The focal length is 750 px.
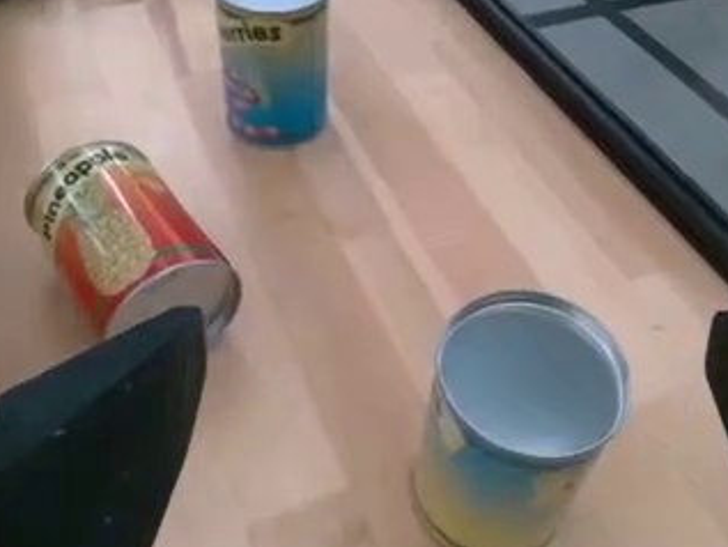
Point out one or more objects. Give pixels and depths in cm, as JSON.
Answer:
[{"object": "standing can", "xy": [527, 419], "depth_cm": 25.2}]

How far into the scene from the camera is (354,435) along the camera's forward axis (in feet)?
1.135

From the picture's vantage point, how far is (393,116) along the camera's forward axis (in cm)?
49.5

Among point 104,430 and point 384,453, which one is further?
point 384,453

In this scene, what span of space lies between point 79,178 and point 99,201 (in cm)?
1.9

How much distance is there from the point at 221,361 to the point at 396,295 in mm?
97

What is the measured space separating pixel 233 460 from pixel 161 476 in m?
0.249

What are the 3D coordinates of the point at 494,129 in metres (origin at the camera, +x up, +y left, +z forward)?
(0.097, -0.088, 0.491)

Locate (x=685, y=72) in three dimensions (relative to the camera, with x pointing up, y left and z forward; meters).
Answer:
(0.576, -0.923, 2.055)

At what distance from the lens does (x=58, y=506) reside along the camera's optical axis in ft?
0.236

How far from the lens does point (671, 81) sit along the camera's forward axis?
2016 mm

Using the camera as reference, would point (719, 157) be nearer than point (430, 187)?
No

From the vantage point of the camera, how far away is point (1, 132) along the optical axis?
0.467 meters

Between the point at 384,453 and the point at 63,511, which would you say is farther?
the point at 384,453

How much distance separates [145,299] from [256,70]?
0.168 meters

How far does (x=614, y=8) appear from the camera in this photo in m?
2.267

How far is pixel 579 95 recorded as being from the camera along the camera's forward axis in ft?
1.629

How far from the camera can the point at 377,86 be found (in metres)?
0.515
